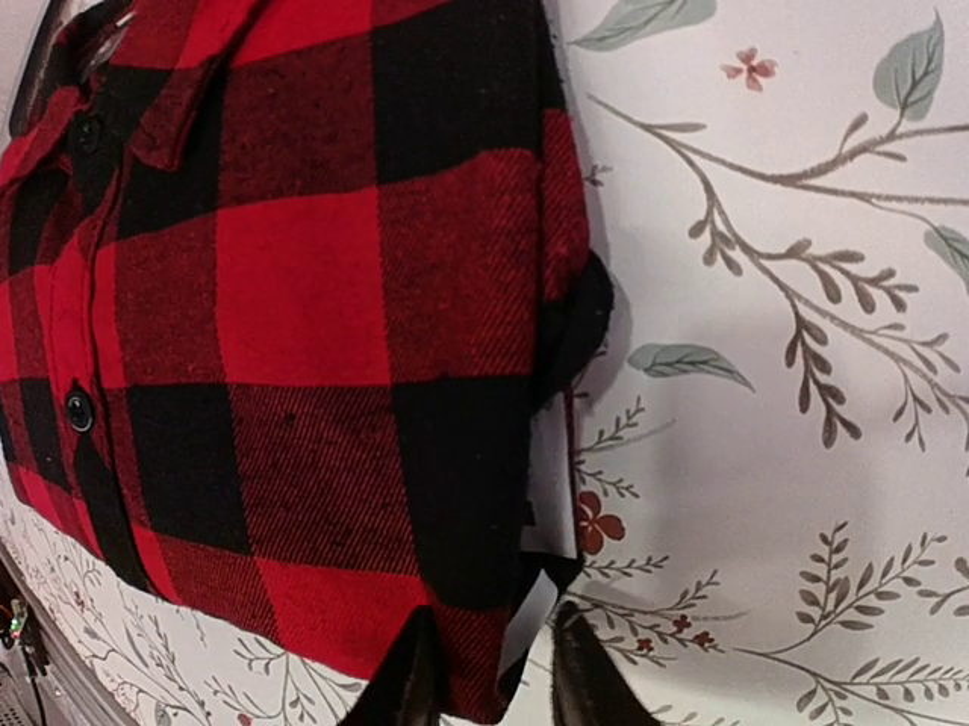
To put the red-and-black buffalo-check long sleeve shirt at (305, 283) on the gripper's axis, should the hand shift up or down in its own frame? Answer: up
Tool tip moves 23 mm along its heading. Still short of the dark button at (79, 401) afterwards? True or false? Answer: True
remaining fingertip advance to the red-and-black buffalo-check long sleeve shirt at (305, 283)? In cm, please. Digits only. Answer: 2.9
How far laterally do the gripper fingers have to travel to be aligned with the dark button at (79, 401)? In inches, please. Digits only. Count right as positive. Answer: -4.5
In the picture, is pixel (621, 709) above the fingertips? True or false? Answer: False
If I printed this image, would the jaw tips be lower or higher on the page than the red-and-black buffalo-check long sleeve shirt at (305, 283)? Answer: Lower
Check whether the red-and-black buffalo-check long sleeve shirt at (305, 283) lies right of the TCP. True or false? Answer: False
